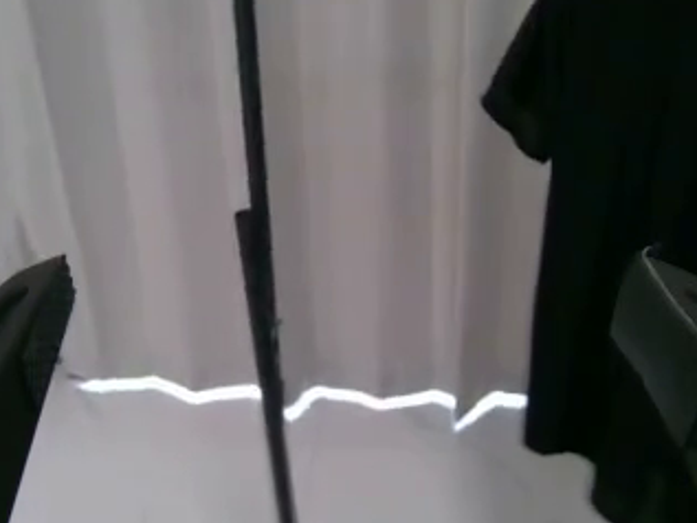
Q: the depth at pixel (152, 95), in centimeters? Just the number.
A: 144.2
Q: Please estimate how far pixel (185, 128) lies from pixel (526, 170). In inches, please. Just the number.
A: 27.1
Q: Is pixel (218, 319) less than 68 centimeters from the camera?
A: No
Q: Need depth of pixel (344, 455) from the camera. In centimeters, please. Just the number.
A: 151.9
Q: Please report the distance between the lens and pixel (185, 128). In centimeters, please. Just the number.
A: 146.6
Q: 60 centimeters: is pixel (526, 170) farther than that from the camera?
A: Yes
